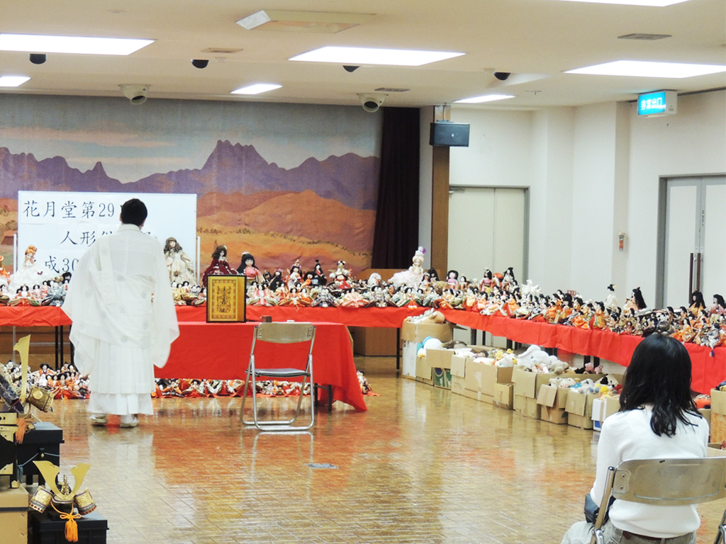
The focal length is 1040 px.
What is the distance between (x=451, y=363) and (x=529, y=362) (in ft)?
3.52

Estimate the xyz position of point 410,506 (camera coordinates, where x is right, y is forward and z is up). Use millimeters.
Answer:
(254, 5512, -1246)

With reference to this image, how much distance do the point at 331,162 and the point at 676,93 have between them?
485 cm

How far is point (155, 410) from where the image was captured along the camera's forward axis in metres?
8.55

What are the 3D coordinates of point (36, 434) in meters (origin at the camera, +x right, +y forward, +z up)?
(-1.27, 4.05, -0.63)

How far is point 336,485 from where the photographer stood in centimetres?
596

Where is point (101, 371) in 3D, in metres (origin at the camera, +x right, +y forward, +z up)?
(-1.91, 7.58, -0.73)

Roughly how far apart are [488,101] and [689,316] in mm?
6234

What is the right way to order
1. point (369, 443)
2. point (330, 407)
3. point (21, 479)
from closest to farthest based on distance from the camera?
point (21, 479) → point (369, 443) → point (330, 407)

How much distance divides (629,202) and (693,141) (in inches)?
56.8

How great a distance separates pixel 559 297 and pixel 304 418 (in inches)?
107

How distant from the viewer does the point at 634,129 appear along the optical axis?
42.5 ft

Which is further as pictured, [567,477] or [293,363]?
[293,363]

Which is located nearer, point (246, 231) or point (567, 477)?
point (567, 477)

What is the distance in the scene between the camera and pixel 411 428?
7.93m

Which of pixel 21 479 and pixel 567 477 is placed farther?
pixel 567 477

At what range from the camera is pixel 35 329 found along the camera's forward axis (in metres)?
12.8

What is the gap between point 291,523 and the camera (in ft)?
16.7

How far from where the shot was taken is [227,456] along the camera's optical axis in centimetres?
671

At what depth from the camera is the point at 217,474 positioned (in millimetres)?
6160

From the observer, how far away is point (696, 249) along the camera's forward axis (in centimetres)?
1187

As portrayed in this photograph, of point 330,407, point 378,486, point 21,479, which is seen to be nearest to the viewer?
point 21,479

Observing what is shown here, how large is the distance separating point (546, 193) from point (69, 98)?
6.45 meters
